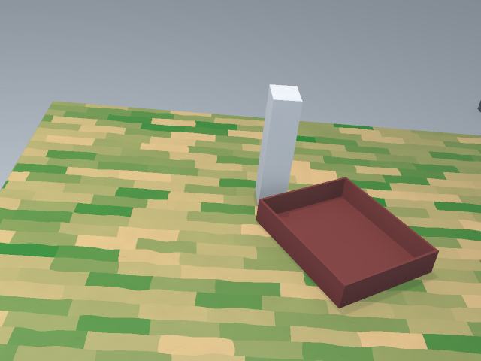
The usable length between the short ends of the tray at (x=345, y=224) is 18 cm.
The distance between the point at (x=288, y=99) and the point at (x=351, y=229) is 20 cm.
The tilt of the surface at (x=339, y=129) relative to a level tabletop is 0 deg.
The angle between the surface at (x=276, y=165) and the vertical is 0 deg.
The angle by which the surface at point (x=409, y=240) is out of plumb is 0 deg.
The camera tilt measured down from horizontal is 32 deg.
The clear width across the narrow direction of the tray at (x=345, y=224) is 15 cm.
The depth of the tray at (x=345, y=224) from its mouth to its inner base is 3 cm.
